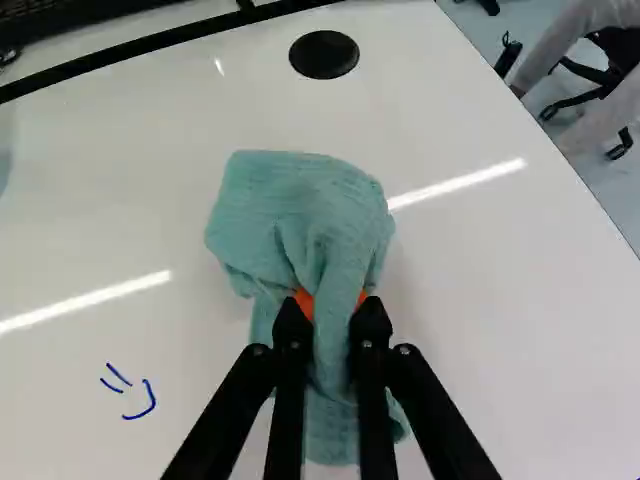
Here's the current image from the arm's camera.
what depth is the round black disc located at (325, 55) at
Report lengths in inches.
Roughly 11.9 inches.
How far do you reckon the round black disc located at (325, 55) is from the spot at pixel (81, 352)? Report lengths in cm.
40.6 centimetres
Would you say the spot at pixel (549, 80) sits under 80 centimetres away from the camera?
Nope
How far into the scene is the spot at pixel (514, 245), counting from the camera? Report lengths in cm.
Roughly 22.6 centimetres from the viewpoint.
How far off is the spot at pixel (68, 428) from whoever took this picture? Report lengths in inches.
I'd estimate 7.0 inches.
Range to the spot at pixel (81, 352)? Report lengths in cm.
The depth is 19.7 centimetres.
